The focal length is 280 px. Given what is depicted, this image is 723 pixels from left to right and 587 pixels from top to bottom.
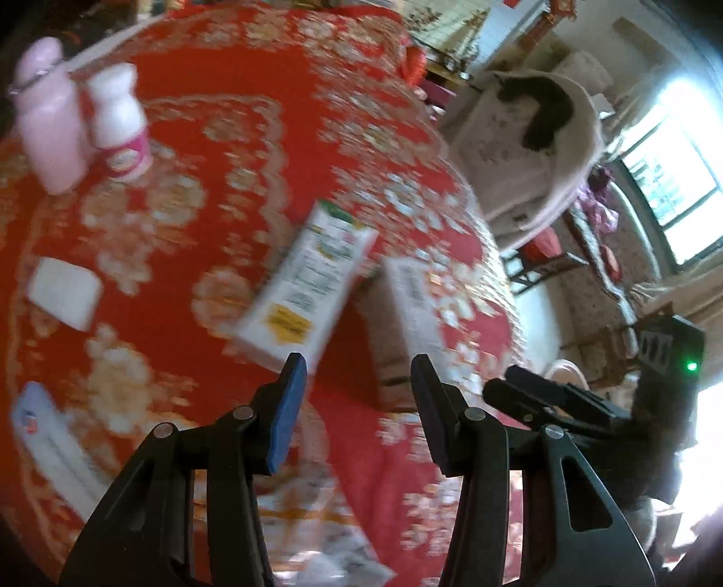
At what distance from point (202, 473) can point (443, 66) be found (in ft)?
10.519

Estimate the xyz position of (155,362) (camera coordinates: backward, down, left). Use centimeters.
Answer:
(-14.7, 4.6, 13.6)

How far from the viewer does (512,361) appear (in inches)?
10.52

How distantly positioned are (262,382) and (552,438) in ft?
0.545

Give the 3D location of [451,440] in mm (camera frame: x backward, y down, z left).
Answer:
(-70, 43, -28)

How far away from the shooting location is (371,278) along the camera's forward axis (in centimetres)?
20.1

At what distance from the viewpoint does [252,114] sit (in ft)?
0.865

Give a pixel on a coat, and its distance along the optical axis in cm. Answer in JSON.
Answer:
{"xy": [533, 135], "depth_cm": 50.1}

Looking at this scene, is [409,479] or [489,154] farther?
[489,154]

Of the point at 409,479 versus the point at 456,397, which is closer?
the point at 456,397

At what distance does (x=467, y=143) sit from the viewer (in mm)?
797

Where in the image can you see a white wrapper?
[49, 446]

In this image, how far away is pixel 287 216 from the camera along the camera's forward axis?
0.228 m

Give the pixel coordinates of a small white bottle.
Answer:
(120,121)

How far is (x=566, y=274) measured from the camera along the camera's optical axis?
6.018 ft

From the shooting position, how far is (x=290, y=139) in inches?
10.54

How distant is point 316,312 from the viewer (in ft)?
0.537

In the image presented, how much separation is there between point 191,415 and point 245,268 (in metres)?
0.114

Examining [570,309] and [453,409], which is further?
[570,309]

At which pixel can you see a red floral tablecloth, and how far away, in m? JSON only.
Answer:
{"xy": [253, 149], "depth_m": 0.243}

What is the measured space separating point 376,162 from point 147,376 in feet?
1.022

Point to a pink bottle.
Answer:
[45, 126]
